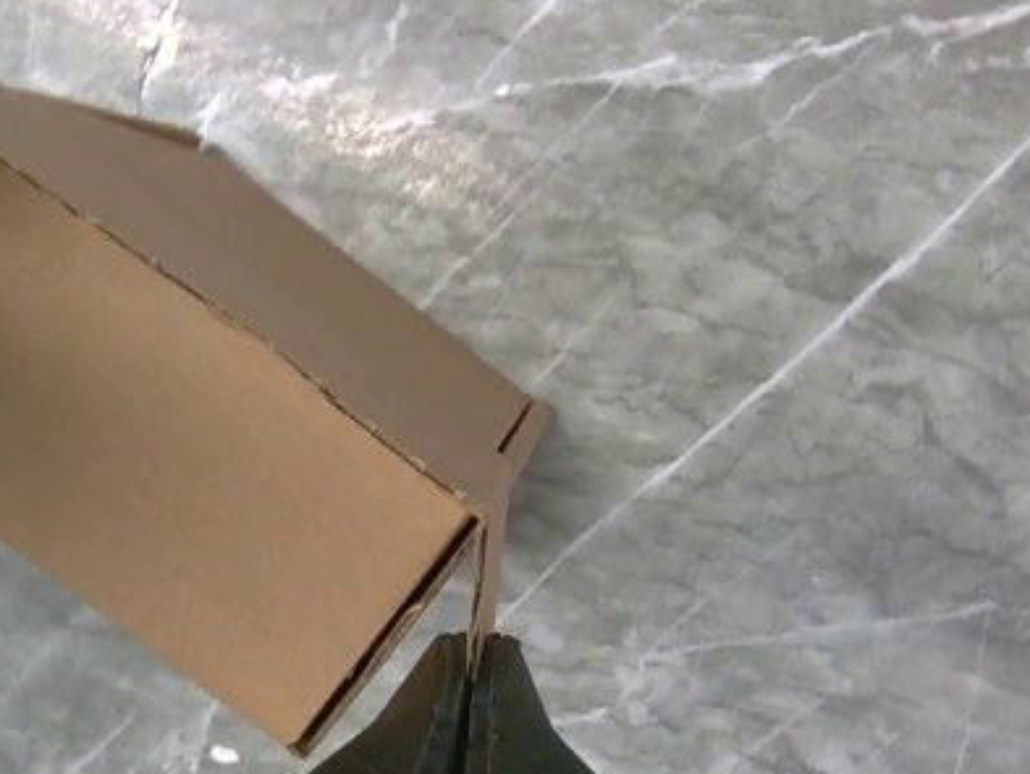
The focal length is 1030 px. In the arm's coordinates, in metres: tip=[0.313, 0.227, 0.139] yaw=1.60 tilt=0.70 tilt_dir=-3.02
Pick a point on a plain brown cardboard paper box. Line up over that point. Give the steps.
Plain brown cardboard paper box: pixel (79, 329)
Where the gripper would land: (535, 520)
Gap right in the image ≈ -0.064 m
Gap up in the image ≈ 0.048 m
Image right, in the arm's axes = (cos(yaw), sin(yaw)) = (cos(1.60), sin(1.60)) = (-0.029, 1.000)
Image up, in the arm's axes = (-sin(yaw), cos(yaw)) = (-1.000, -0.029)
Move = gap right * image right + gap up * image up = -0.064 * (-0.029, 1.000) + 0.048 * (-1.000, -0.029) = (-0.046, -0.065) m
New position = tip + move = (0.313, 0.227) + (-0.046, -0.065) = (0.267, 0.162) m
Length of the move = sqrt((-0.046)^2 + (-0.065)^2) = 0.080 m
Lined up already (within 0.02 m)? 0.080 >= 0.02, so no
